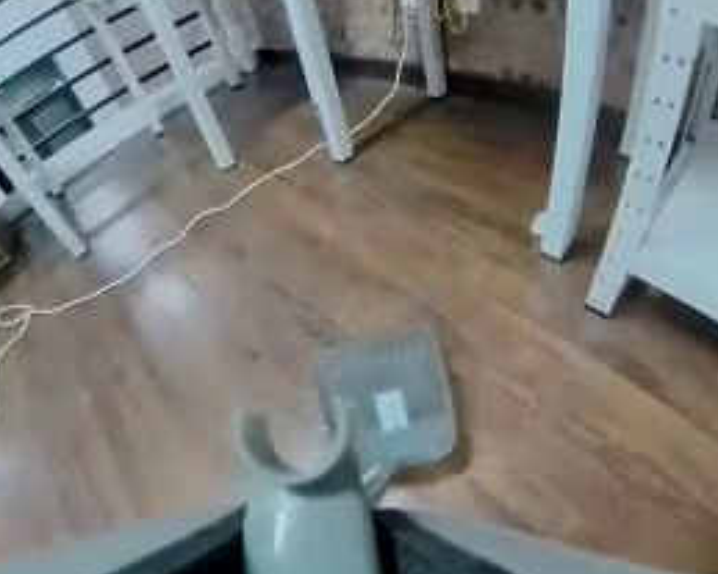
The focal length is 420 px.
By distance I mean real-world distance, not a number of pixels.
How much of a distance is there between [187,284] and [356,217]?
500 mm

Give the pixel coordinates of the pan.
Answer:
[389, 406]

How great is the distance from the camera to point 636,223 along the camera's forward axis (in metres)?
0.62

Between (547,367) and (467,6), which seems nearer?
(547,367)

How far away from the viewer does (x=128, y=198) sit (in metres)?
1.52

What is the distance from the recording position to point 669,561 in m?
0.49

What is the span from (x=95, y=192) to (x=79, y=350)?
97.0 centimetres

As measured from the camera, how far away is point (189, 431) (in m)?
0.79

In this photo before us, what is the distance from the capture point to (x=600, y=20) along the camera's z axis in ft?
1.70

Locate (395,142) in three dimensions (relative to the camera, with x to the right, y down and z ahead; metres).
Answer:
(0.122, -0.477, 1.351)

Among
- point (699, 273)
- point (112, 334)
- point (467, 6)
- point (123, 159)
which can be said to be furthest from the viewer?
point (123, 159)

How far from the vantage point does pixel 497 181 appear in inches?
44.14

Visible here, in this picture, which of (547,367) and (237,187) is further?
(237,187)

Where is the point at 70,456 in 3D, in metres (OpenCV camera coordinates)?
(-0.658, 0.389, 0.791)

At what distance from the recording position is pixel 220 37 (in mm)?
1987

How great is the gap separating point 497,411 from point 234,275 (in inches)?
28.48

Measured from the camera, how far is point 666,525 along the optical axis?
0.52 meters

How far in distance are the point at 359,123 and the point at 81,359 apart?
1.21 metres
